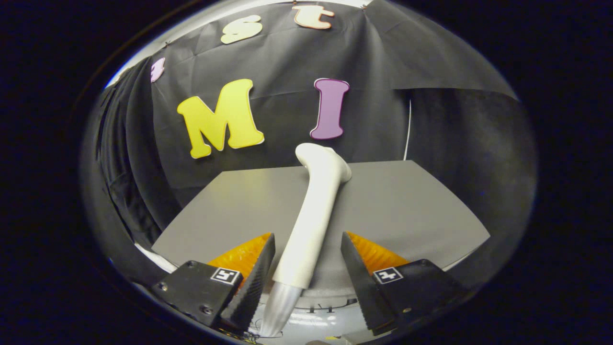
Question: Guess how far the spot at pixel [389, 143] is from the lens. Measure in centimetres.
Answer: 57.3 cm

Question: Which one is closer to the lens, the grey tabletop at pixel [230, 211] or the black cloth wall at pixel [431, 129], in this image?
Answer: the grey tabletop

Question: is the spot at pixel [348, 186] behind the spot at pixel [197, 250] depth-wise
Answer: yes

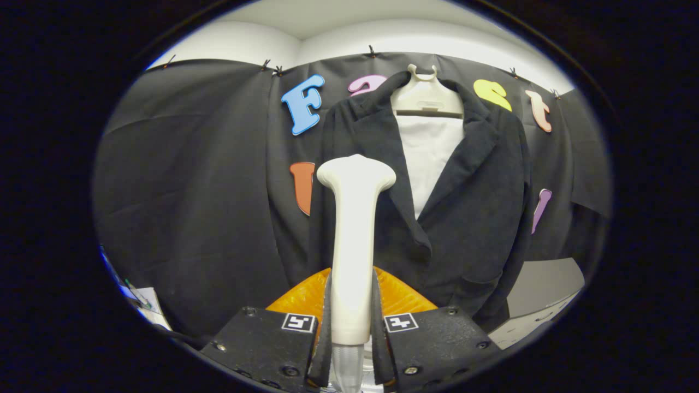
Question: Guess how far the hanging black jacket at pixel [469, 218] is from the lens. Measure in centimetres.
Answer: 23.4 cm

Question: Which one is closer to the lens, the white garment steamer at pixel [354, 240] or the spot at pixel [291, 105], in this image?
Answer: the white garment steamer at pixel [354, 240]

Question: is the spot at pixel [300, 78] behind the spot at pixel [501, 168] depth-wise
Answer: yes

